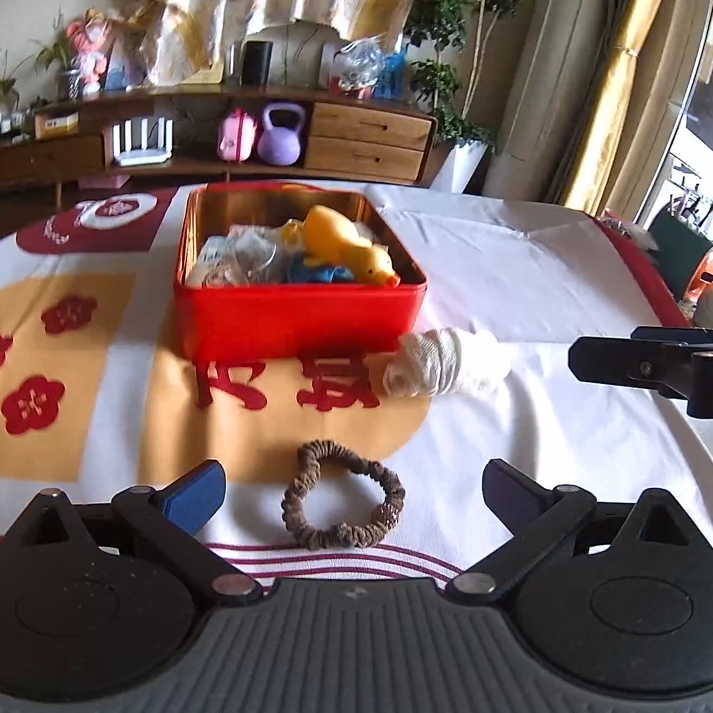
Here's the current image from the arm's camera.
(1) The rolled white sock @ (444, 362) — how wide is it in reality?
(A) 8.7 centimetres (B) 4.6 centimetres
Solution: B
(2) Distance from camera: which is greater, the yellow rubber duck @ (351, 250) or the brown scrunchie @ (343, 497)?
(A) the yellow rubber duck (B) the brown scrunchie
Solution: A
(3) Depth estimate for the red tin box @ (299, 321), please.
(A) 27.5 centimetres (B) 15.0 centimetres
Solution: A
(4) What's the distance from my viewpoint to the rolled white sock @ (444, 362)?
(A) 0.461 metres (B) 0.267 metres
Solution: B
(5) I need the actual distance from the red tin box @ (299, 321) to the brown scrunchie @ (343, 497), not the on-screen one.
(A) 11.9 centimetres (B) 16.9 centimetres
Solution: A
